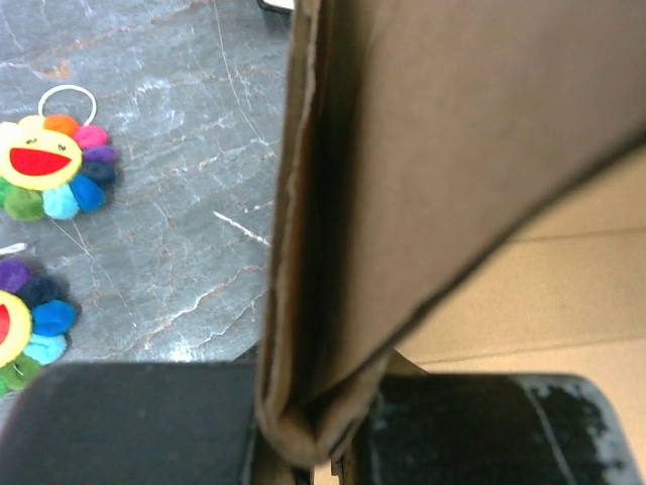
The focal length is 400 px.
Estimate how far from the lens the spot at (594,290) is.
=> 0.228 m.
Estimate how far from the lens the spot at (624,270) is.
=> 0.233 m.
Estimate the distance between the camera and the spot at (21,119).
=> 0.239 m.
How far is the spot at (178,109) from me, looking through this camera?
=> 0.257 m.
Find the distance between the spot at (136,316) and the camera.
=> 0.226 m.
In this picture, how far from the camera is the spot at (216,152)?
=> 0.256 m.
